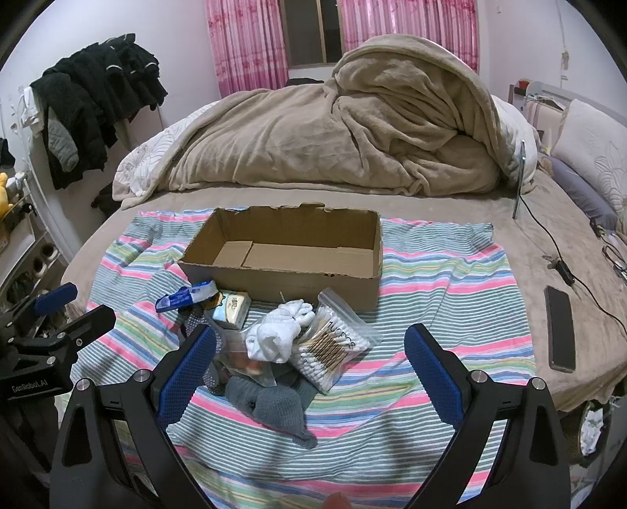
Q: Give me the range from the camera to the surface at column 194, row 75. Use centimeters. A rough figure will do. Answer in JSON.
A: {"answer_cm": 194}
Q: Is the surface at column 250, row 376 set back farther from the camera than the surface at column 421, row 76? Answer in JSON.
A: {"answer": false}
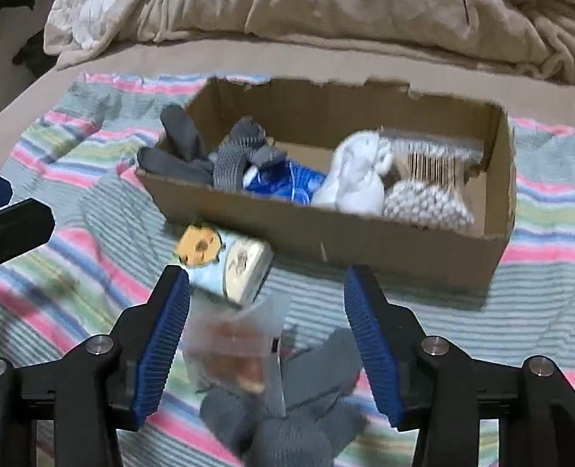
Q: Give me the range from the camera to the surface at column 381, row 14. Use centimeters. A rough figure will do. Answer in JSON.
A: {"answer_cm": 43}
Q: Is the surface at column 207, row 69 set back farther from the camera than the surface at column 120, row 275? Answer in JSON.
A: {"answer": true}
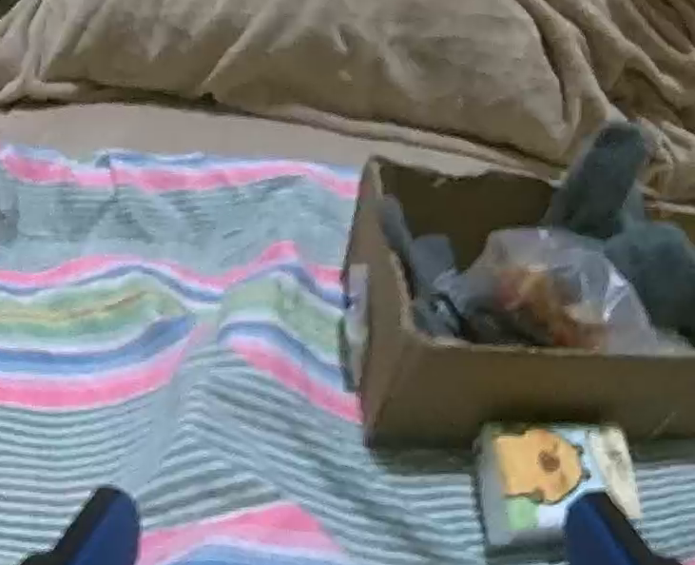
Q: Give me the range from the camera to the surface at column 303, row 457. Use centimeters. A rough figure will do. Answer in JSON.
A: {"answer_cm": 20}
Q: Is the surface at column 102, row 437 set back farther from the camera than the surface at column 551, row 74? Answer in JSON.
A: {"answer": false}
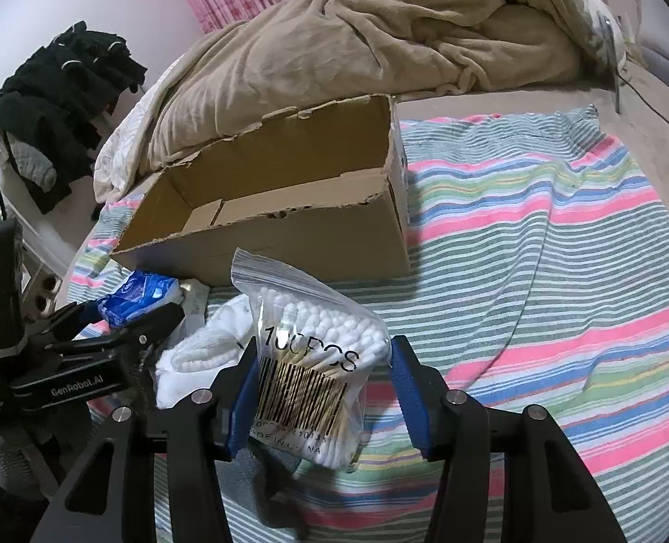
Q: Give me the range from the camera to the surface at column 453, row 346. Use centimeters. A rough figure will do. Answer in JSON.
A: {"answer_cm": 14}
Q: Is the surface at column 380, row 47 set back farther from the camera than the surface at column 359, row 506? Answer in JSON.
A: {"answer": true}
